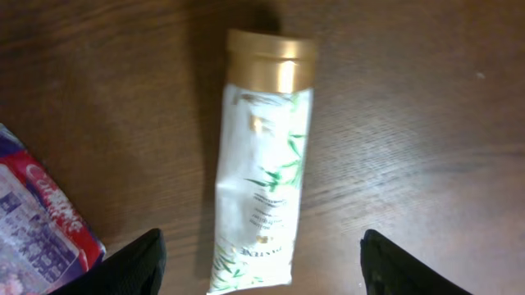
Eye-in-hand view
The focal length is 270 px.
Q: What distance lies between the purple-red pack and the tips of the gripper, in inches? A rough figure will do. Answer in JSON.
A: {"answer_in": 6}
